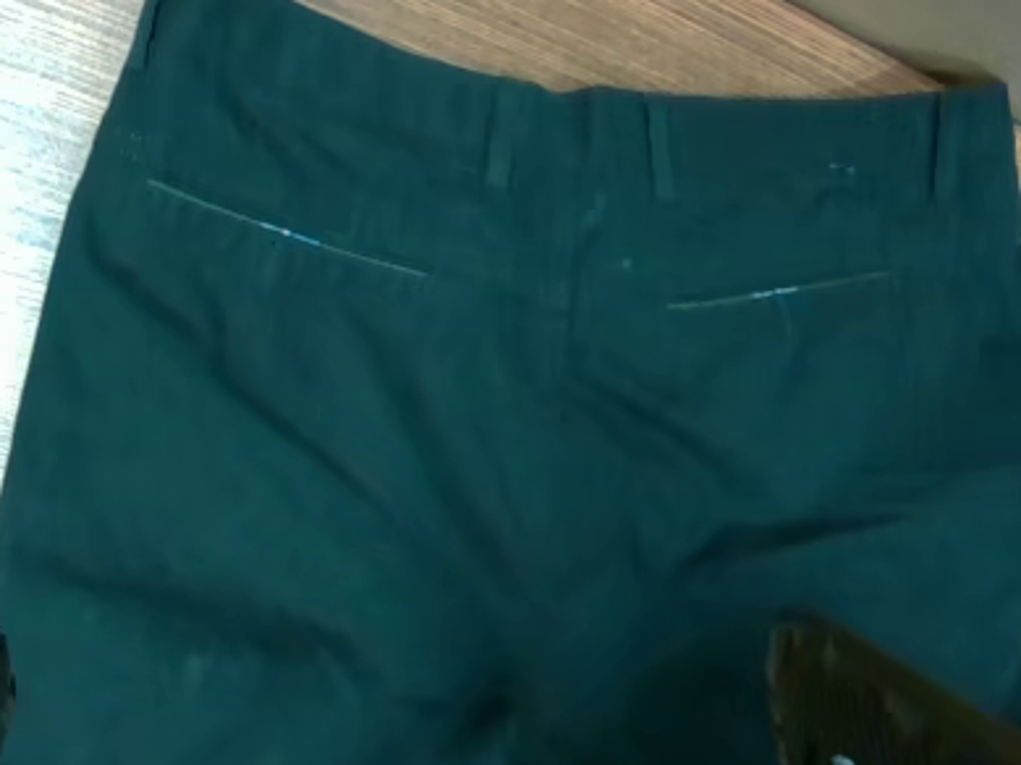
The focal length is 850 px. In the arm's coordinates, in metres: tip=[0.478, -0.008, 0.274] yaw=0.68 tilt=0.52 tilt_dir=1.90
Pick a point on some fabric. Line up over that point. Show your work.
Fabric: pixel (540, 381)
Going straight down, the gripper lands at: (268, 441)
Offset right in the image ≈ 0.125 m
Offset up in the image ≈ 0.026 m
Image right, in the arm's axes = (cos(yaw), sin(yaw)) = (cos(0.68), sin(0.68)) = (0.778, 0.629)
Image up, in the arm's axes = (-sin(yaw), cos(yaw)) = (-0.629, 0.778)
Move = offset right · image right + offset up · image up = 0.125 · (0.778, 0.629) + 0.026 · (-0.629, 0.778) = (0.081, 0.099) m
Goal = tip + move = (0.478, -0.008) + (0.081, 0.099) = (0.559, 0.091) m
Length of the move = √(0.081² + 0.099²) = 0.128 m
Already lined up (within 0.02 m)? 0.128 ≥ 0.02, so no
